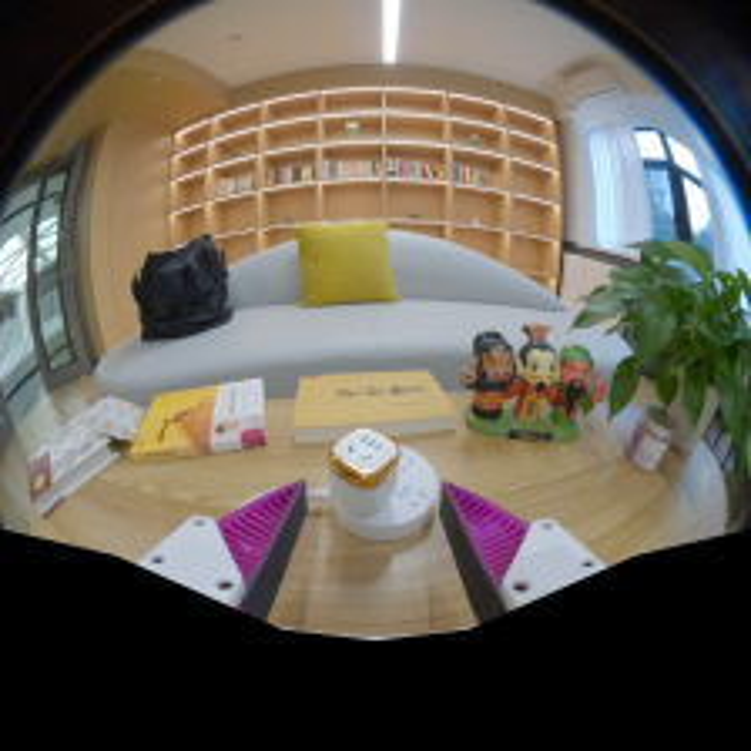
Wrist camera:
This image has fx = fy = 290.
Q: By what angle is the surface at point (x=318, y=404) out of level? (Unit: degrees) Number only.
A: 1
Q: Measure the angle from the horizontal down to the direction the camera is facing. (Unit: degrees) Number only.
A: 27
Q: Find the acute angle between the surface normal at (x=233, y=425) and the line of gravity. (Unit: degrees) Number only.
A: 1
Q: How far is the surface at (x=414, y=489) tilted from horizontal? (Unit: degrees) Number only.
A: 2
